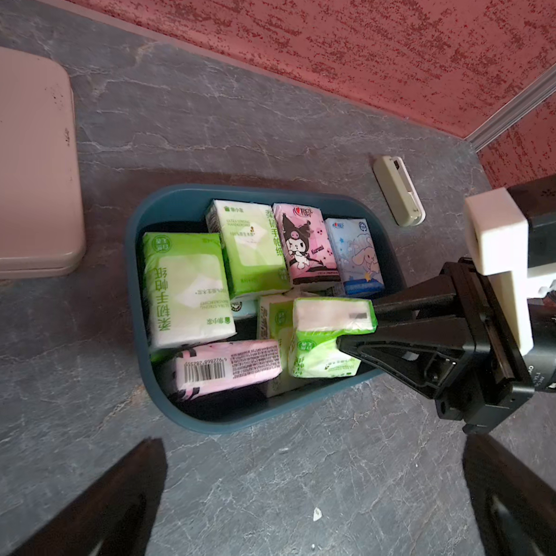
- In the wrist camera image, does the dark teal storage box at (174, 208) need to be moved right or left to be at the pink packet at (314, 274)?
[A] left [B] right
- [B]
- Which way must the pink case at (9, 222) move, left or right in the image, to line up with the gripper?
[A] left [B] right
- [B]
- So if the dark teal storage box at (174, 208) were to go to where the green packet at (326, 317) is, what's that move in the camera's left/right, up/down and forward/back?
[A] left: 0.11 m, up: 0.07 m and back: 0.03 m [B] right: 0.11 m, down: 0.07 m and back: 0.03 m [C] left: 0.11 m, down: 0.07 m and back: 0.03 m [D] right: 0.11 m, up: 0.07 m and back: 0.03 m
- [B]
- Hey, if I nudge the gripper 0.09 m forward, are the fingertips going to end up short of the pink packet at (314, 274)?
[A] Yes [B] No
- [A]
